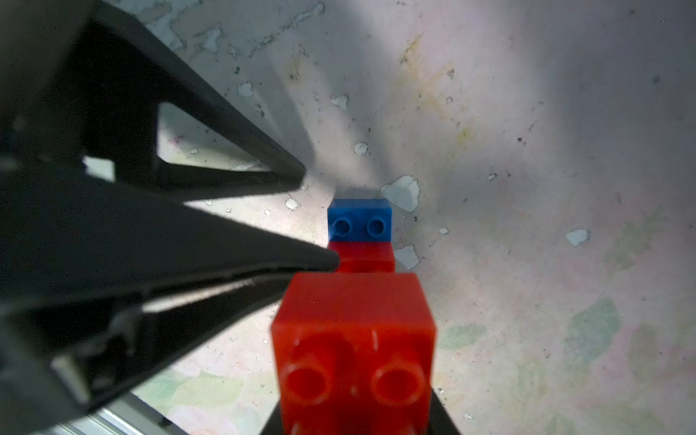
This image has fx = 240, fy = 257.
Depth-wise, how much farther is point (x=629, y=419) than the blue brick at (x=359, y=225)? Use m. Use a full sentence.

The camera's distance to point (x=629, y=419) is greater than its distance to the blue brick at (x=359, y=225) by 0.047m.

If I'm looking through this camera, how far away is point (x=404, y=232)? Use m. Use a full sentence.

The z-distance from the camera to point (x=404, y=232) is 0.139m.

Compare point (x=534, y=369) with point (x=440, y=181): which one is closer to the camera? Use a full sentence.

Between point (x=534, y=369) and point (x=440, y=181), the lens is nearest to point (x=440, y=181).

Between the blue brick at (x=359, y=225) and point (x=305, y=204), what's the distance? Use m. Use a full sentence.

Between the blue brick at (x=359, y=225) and point (x=305, y=204), the distance is 0.036m.

